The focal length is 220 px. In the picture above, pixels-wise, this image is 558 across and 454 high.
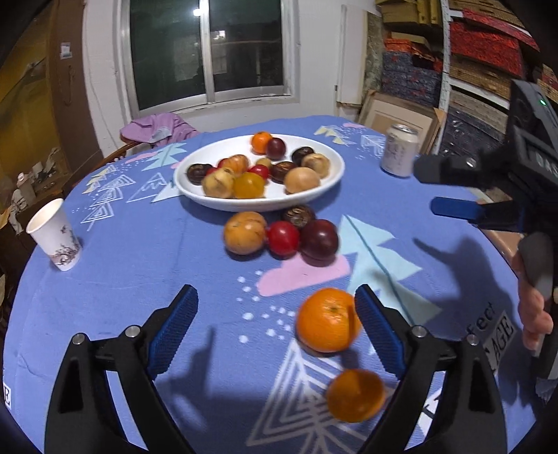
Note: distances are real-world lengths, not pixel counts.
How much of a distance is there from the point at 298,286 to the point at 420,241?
0.166 meters

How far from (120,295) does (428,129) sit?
1.381 metres

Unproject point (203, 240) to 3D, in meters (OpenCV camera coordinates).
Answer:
(-0.082, 0.011, 0.233)

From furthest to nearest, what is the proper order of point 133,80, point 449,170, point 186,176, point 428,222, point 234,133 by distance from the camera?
1. point 133,80
2. point 234,133
3. point 186,176
4. point 428,222
5. point 449,170

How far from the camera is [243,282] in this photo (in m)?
0.191

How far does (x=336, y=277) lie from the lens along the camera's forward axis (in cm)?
19.2

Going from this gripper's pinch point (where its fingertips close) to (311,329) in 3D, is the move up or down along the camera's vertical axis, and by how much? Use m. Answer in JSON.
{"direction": "down", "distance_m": 0.028}

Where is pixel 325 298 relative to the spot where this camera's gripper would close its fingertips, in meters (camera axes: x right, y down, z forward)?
(0.033, 0.010, 0.004)

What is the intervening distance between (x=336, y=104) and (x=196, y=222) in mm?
1532

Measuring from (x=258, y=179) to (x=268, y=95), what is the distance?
1.370 metres

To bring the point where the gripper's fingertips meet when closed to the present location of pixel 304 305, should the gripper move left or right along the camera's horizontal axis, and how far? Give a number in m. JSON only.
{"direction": "right", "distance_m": 0.020}

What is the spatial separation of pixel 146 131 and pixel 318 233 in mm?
1095

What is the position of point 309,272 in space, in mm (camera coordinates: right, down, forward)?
(32, 40, 197)

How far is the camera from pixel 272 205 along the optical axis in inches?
9.08

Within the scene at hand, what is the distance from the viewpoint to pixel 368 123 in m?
1.299

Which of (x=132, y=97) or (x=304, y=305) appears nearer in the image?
(x=304, y=305)

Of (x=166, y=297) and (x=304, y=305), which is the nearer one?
(x=304, y=305)

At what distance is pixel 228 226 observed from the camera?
202 millimetres

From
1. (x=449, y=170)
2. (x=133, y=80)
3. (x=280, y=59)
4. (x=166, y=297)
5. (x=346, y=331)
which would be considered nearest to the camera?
(x=449, y=170)

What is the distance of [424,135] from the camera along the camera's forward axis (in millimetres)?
908

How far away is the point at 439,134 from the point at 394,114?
1.108ft

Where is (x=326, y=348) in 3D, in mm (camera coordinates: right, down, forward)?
(33, 77, 122)

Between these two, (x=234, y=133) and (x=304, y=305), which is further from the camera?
(x=234, y=133)

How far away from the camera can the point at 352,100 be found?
1322mm

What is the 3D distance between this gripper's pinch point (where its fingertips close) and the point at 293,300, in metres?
0.054

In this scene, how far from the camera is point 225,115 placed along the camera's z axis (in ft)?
3.995

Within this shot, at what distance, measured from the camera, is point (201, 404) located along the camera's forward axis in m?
0.107
